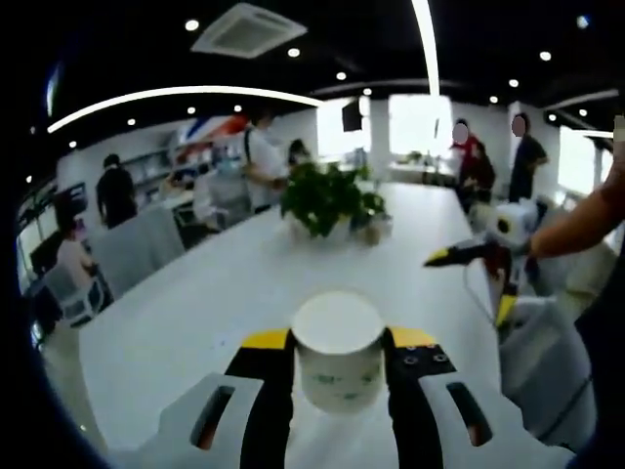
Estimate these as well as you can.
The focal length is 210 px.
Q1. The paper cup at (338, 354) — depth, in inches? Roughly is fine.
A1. Approximately 3 in.

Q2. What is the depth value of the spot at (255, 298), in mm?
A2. Approximately 536 mm.

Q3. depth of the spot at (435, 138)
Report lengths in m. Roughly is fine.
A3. Approximately 2.49 m.

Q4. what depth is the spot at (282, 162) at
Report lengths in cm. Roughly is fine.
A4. Approximately 137 cm.

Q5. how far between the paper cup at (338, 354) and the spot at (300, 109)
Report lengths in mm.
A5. Approximately 6239 mm.

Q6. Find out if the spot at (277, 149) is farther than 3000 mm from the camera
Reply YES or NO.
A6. NO.

